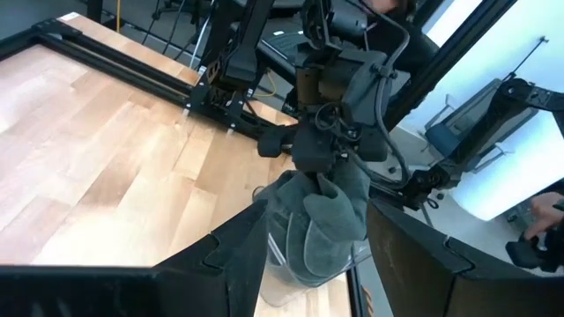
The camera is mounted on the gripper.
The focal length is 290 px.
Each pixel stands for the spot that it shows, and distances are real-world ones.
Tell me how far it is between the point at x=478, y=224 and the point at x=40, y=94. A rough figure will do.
142 inches.

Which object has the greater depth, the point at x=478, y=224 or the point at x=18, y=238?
The point at x=478, y=224.

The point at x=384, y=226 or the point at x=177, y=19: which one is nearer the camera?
The point at x=384, y=226.

